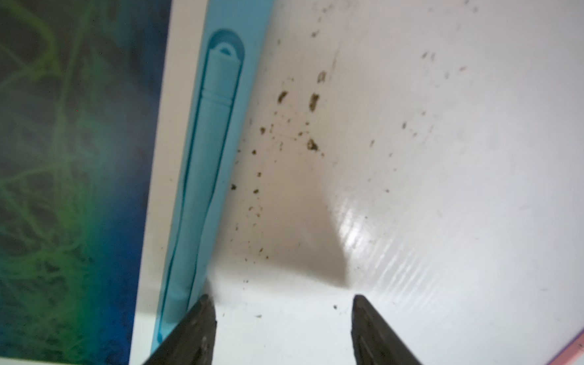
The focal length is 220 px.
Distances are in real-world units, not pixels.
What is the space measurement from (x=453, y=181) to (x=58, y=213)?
14.8cm

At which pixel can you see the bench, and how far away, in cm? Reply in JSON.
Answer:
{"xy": [448, 156], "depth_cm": 8.8}

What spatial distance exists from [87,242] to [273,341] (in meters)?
0.096

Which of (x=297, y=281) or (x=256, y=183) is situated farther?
(x=297, y=281)

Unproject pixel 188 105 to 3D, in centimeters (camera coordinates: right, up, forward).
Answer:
(-3.2, 2.3, 6.7)

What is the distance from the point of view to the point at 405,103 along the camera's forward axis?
79 mm

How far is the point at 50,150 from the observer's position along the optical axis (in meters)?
0.066

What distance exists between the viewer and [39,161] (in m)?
0.067

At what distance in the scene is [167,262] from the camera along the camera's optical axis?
0.087 metres

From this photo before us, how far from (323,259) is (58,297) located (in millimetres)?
111

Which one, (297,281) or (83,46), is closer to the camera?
(83,46)

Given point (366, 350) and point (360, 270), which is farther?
point (360, 270)

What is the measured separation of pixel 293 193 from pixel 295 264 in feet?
0.108

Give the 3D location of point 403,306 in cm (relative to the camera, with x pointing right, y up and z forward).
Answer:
(5.7, -6.0, 11.6)

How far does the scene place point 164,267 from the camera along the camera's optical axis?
0.288ft

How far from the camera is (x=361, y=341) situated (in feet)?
0.274

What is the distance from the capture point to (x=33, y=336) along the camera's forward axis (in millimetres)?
91

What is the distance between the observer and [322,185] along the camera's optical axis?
0.087m
